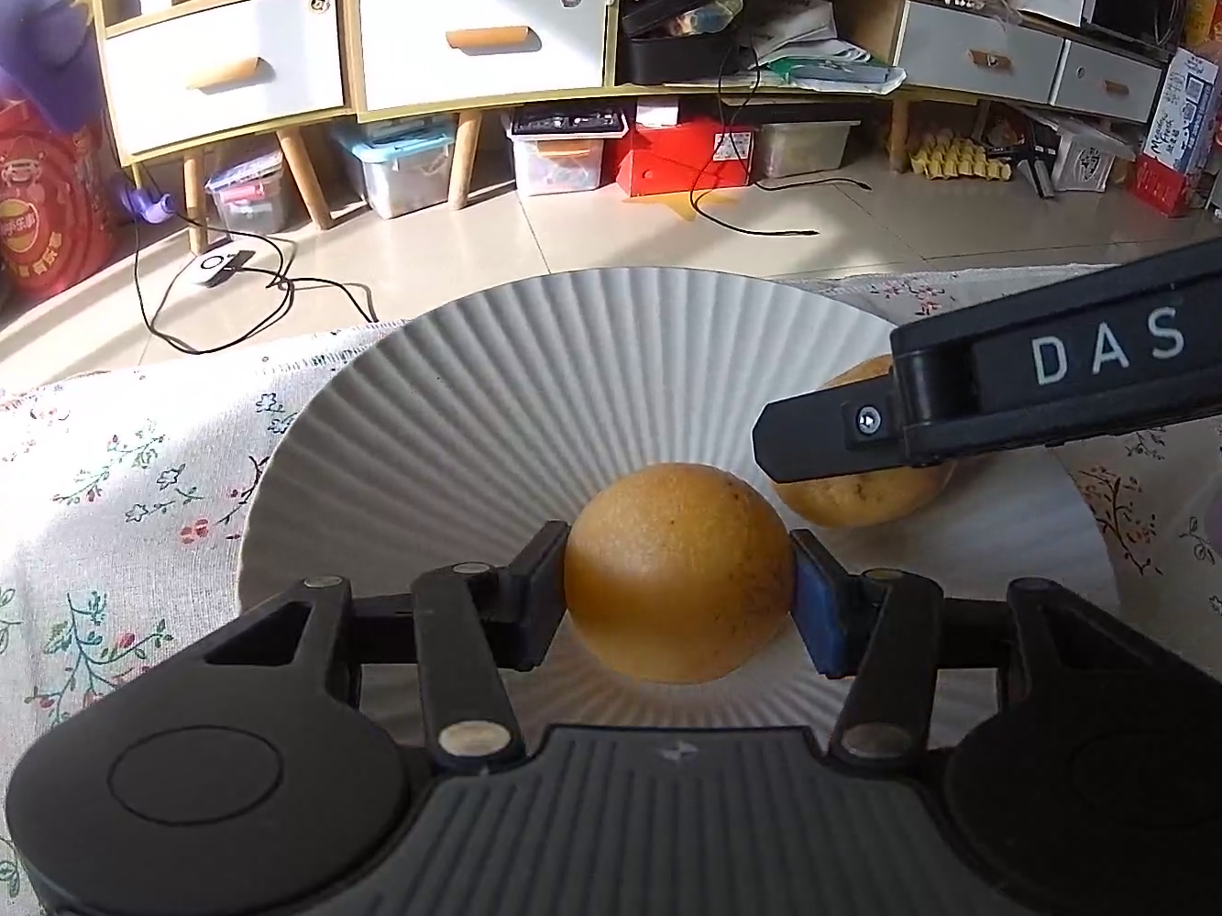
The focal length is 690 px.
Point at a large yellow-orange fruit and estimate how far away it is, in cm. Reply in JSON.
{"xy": [680, 565], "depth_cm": 12.1}
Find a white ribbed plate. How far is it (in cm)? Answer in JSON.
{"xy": [487, 420], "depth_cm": 18.6}
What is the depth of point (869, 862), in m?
0.044
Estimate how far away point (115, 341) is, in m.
0.704
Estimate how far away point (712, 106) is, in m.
1.080
